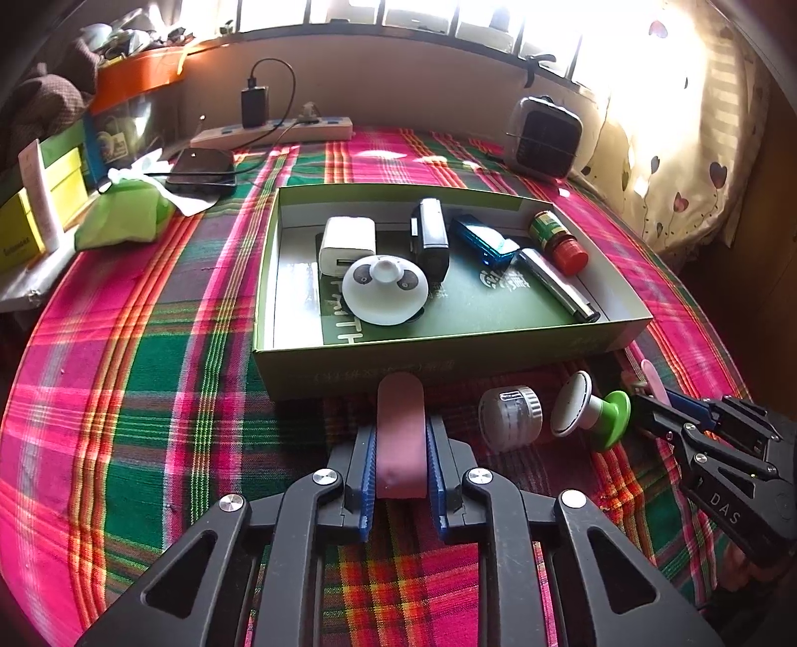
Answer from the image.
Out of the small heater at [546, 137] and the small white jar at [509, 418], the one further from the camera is the small heater.
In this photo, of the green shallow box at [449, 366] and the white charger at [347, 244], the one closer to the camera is the green shallow box.
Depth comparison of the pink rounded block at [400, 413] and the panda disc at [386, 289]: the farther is the panda disc.
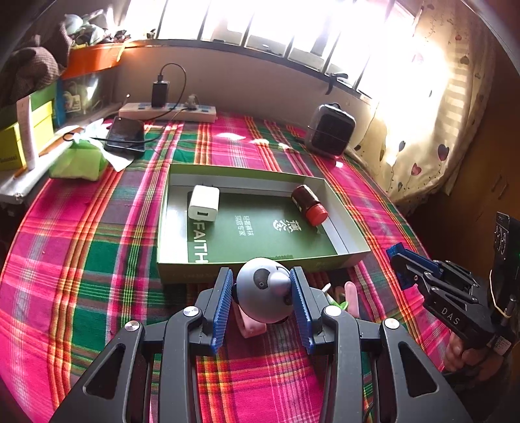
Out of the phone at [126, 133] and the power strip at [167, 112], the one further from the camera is the power strip.
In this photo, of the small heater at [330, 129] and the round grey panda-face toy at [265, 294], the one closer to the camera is the round grey panda-face toy.
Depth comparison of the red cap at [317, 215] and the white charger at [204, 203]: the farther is the red cap.
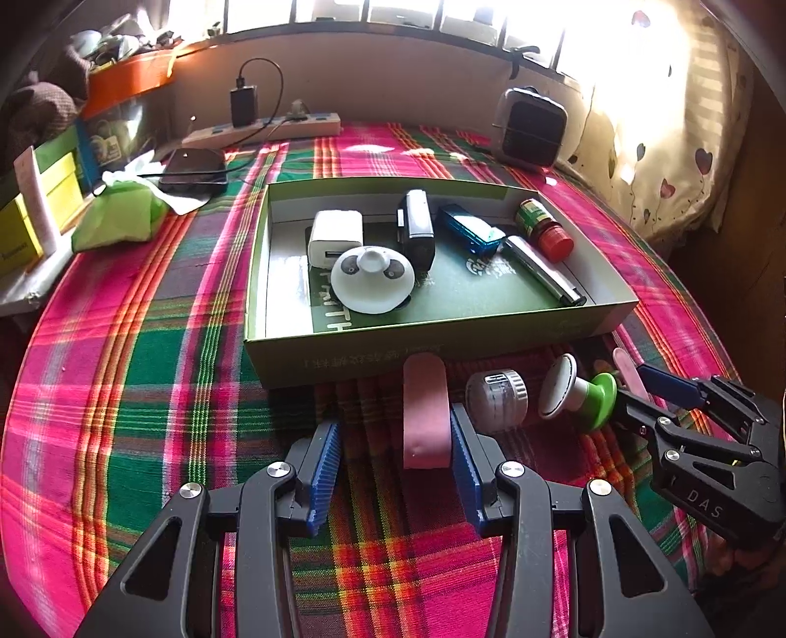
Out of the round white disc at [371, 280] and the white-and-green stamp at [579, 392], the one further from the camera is the round white disc.
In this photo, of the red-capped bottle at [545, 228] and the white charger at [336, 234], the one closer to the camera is the white charger.
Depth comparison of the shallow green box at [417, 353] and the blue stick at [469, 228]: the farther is the blue stick.
